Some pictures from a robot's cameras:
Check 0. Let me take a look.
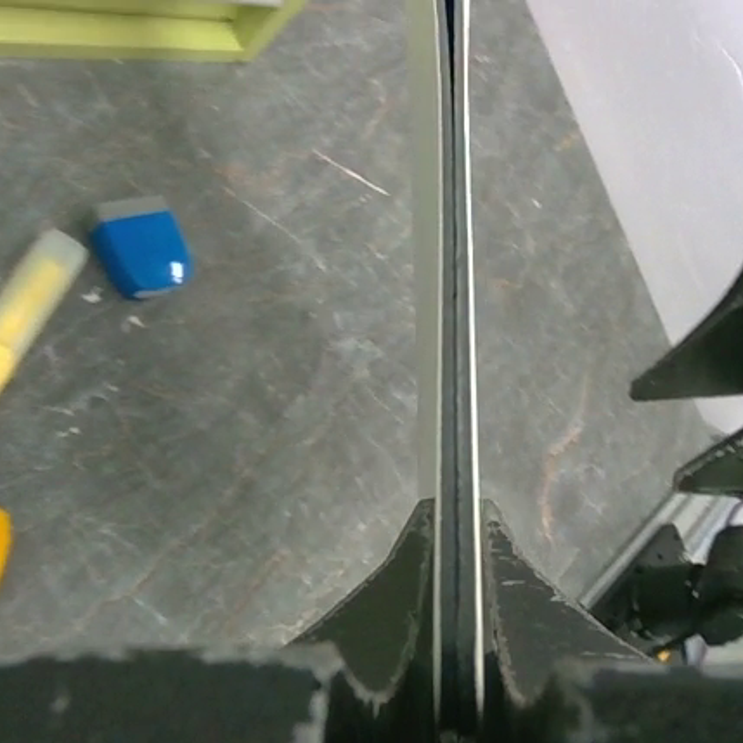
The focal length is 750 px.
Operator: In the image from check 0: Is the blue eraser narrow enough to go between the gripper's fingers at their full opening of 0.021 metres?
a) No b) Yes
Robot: a) No
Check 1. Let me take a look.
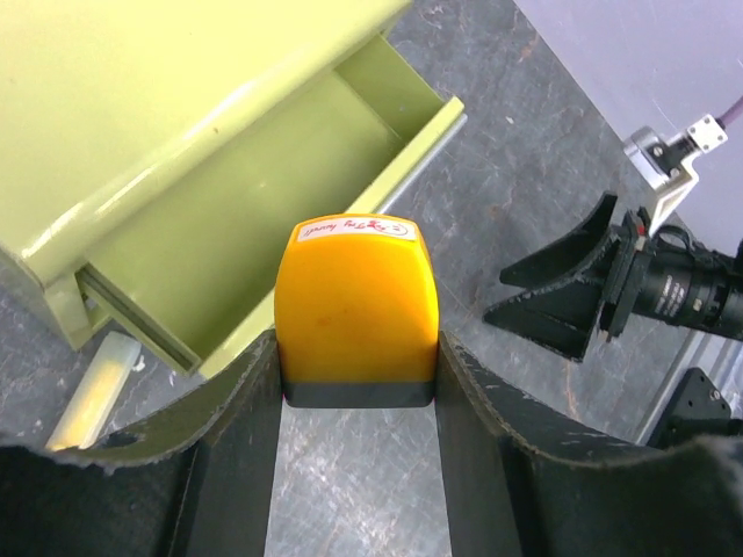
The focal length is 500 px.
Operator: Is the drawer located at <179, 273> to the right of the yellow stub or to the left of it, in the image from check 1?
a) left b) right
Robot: a) left
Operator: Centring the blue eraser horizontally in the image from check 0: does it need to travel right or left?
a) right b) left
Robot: a) right
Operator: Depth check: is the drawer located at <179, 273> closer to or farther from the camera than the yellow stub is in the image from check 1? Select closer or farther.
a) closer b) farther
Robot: b) farther
